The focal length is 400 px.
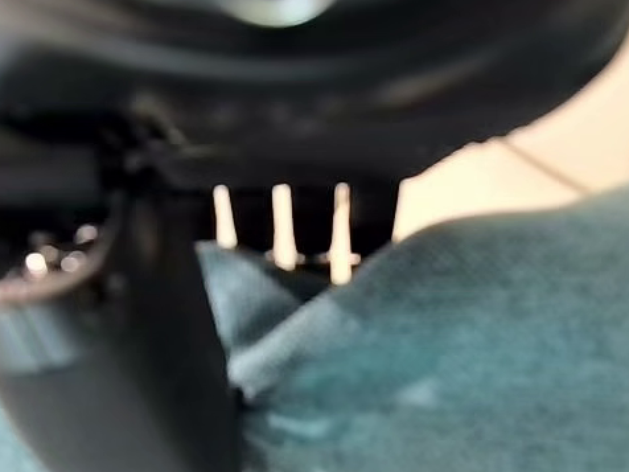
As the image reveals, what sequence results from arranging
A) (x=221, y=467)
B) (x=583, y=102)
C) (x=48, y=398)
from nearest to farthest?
(x=48, y=398), (x=221, y=467), (x=583, y=102)

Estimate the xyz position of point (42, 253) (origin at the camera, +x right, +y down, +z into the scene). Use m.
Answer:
(-0.041, 0.003, 0.060)

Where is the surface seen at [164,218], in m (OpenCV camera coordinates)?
(-0.025, -0.003, 0.066)

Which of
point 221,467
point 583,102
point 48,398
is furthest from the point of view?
point 583,102

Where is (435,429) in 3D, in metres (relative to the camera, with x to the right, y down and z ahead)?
(0.027, 0.043, 0.088)

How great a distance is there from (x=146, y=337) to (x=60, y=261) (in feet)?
0.055

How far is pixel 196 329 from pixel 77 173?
3.2 cm

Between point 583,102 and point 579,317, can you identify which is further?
point 583,102

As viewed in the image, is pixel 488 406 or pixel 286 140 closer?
pixel 286 140

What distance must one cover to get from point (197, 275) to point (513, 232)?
0.233 ft

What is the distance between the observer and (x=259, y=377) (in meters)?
0.094

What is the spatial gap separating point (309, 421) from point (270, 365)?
16 millimetres

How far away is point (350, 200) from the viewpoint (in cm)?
10.7

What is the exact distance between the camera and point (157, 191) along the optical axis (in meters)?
0.066

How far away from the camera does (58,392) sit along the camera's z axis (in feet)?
0.192

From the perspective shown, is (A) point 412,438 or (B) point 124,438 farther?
(A) point 412,438

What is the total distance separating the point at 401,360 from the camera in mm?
91

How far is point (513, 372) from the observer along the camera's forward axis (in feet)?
0.288

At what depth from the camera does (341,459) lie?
0.289 feet

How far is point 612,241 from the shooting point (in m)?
0.092

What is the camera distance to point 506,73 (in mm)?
53

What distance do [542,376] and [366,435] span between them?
0.133 feet

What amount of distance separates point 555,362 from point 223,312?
0.259ft
